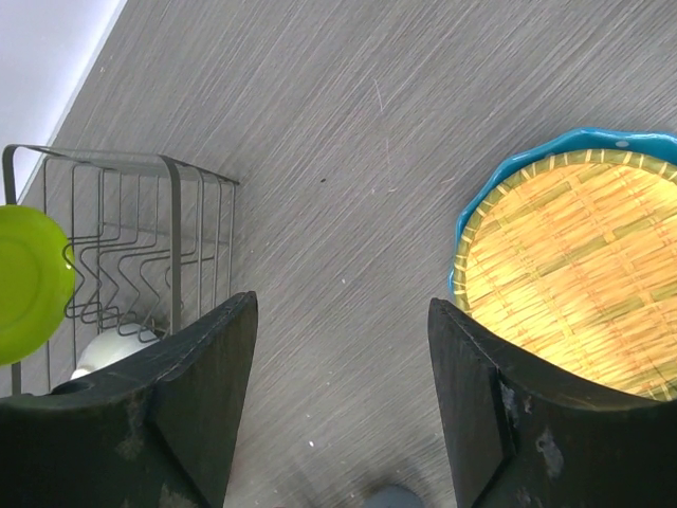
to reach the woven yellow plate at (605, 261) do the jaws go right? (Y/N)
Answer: Y
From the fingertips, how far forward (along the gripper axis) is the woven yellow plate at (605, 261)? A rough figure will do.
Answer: 11 centimeters
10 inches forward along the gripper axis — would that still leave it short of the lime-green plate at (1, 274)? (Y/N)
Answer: N
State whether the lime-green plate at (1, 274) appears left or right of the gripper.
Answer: Left
